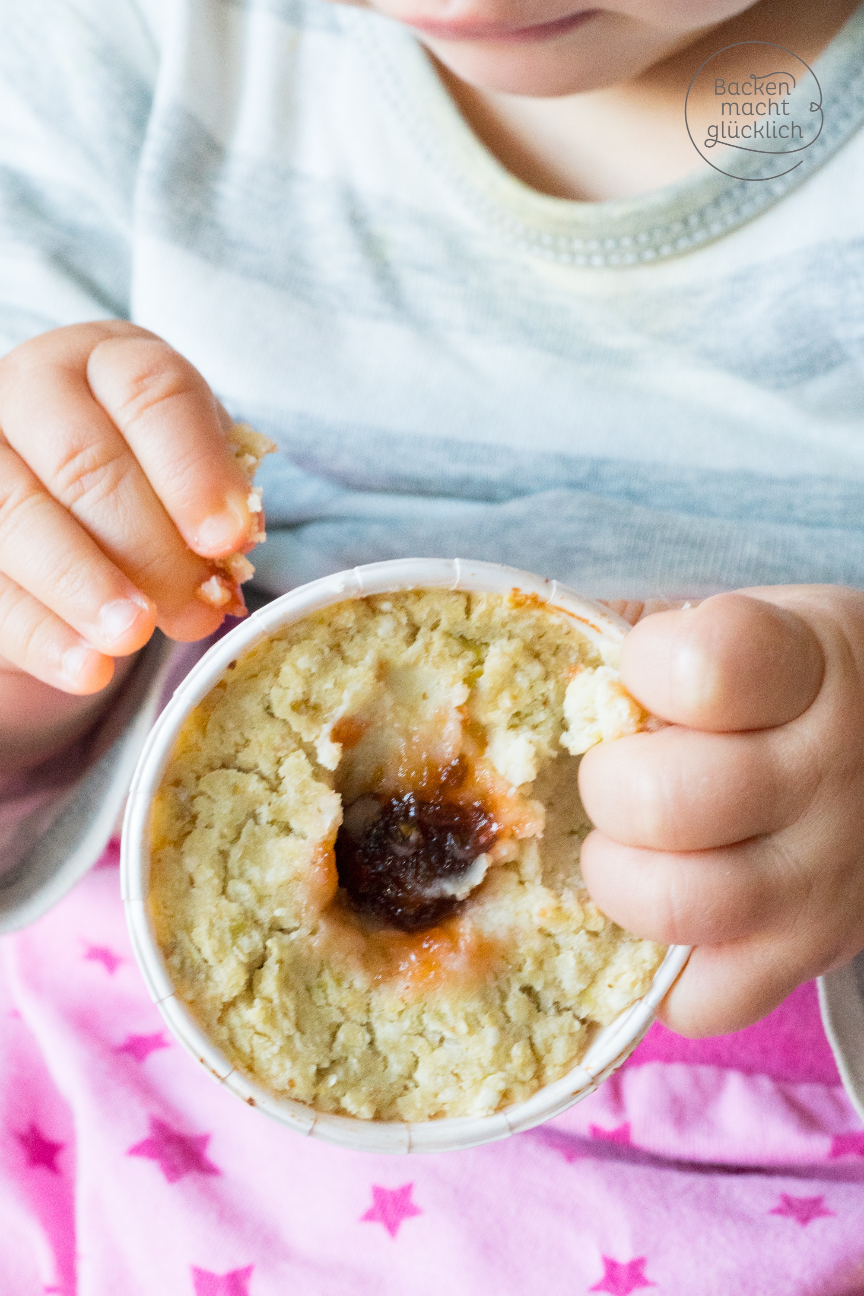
Judging by the image, how wide do you think the paper baking cup at pixel [141, 916] is? A rough figure will do. Say it as you would aloud.
Seven centimetres.
Jaw opening for the muffin? A rough figure will do. Say it as you would aloud.
Seven centimetres.
Along the viewing direction, how far away is the muffin? A rough figure will do. Say it as you would aloud.
Nineteen centimetres.
Using depth, how far is the paper baking cup at pixel [141, 916] from the muffin at pixel [395, 858]? A rough figure will do. Say it as you would aloud.
Four centimetres.
How far into the scene is the paper baking cup at pixel [141, 916], counting from the camera? A rough figure will do. Say it as you would aloud.
Seventeen centimetres.
